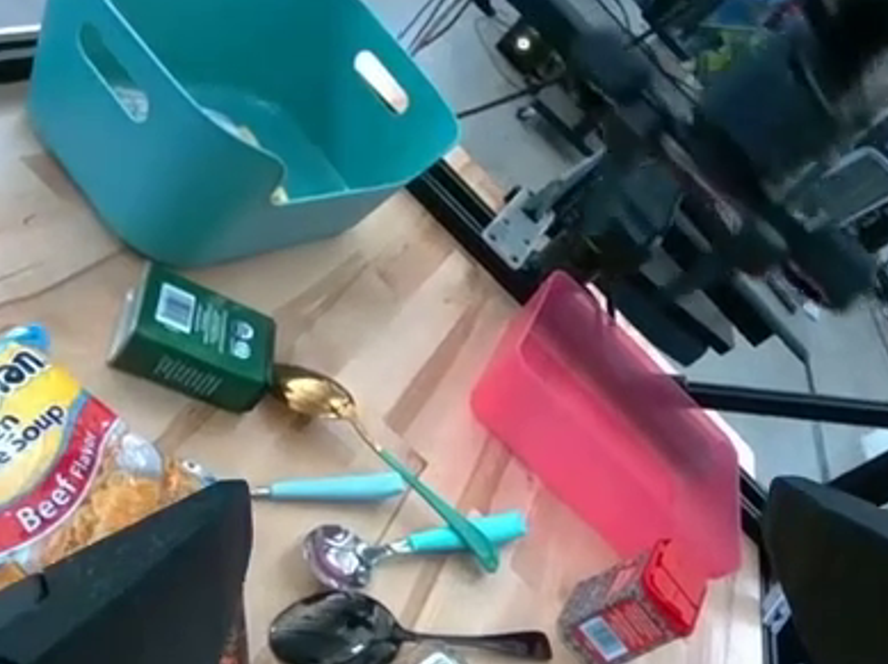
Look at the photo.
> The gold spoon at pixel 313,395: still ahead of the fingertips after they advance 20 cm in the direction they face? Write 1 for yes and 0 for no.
1
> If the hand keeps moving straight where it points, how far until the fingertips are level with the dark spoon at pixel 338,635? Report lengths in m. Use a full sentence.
To be level with the dark spoon at pixel 338,635, the gripper must still advance 0.211 m.
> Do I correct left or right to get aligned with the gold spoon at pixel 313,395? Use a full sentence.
Compared with the jaws, the gold spoon at pixel 313,395 is off to the left.
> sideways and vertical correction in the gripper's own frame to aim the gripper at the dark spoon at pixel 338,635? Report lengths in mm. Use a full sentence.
In the gripper's frame, pointing the fingers straight at the dark spoon at pixel 338,635 calls for a shift of 65 mm to the left and 194 mm down.
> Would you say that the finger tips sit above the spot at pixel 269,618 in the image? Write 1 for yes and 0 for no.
1.
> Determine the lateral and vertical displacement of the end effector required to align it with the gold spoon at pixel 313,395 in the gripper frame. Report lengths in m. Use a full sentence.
The sideways and vertical offset from the gripper's axis to the gold spoon at pixel 313,395 is 0.091 m to the left and 0.108 m down.
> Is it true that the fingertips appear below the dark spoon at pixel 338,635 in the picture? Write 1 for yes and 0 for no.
0.
